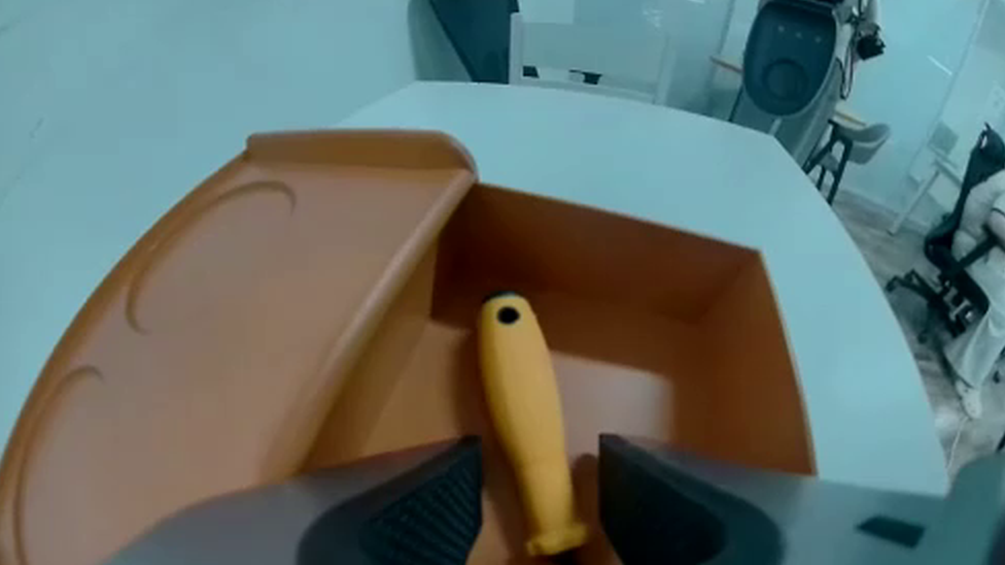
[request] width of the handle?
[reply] 21 millimeters
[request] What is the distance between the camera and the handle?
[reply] 97 millimeters
